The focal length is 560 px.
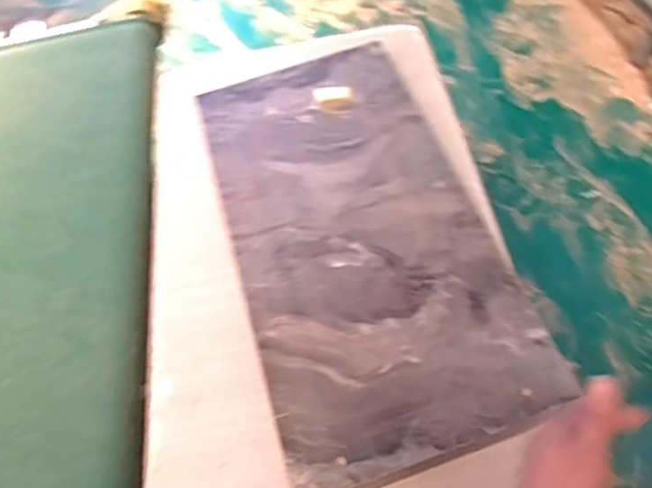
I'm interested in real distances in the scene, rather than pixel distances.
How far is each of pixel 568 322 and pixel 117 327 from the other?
1.256 meters

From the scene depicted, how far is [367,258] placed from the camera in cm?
82.2

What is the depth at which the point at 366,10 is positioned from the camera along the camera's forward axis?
256.9 cm

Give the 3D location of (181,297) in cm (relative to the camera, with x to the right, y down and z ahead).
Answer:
(-22.0, 8.4, 88.3)

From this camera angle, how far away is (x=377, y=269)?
809 millimetres

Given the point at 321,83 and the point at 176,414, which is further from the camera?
the point at 321,83

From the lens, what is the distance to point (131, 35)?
1.227 m

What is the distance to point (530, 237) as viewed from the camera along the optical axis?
1.716 metres

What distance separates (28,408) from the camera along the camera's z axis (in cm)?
79.4

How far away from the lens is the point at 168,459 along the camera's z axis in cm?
74.1

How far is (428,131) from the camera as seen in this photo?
37.01 inches

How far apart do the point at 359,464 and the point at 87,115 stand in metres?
0.850

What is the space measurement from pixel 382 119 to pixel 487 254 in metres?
0.330

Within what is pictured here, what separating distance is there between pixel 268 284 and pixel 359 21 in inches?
81.97

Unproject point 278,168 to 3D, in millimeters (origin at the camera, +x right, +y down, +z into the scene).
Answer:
(-76, -125, 950)

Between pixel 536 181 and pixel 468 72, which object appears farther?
pixel 468 72

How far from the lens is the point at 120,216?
977 millimetres

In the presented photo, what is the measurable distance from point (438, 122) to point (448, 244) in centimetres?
30.5

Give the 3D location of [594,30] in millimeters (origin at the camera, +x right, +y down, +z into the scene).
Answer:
(1123, -887, 2291)

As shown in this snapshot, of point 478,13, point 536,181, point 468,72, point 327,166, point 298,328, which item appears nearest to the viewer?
point 298,328

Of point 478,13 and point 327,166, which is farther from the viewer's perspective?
point 478,13

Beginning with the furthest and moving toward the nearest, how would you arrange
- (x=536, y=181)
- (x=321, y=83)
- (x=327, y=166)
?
1. (x=536, y=181)
2. (x=321, y=83)
3. (x=327, y=166)
